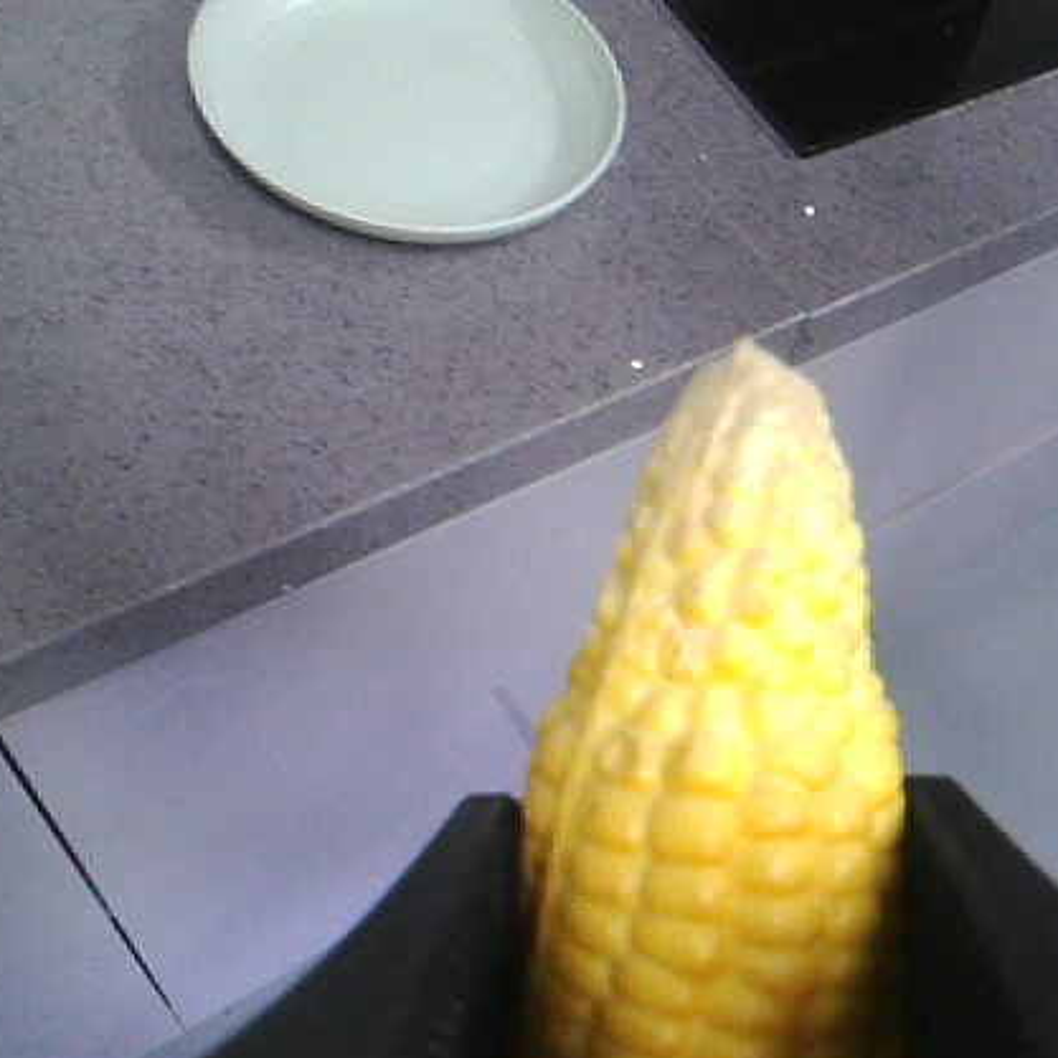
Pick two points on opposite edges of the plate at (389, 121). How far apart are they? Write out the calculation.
True size ≈ 18.4 cm
Edge pixels: (209, 121), (622, 121)
Size in pixels = 622 - 209 = 413 px
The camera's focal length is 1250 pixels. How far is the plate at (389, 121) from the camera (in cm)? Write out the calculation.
Distance from the camera = focal length × true size / size in pixels = 1250 × 18.4 / 413 = 55.7 cm
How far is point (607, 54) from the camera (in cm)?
61.9
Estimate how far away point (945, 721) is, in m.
1.481
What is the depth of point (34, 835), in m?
0.580
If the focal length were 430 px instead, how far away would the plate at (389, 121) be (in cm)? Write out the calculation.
Distance from the camera = focal length × true size / size in pixels = 430 × 18.4 / 413 = 19.2 cm
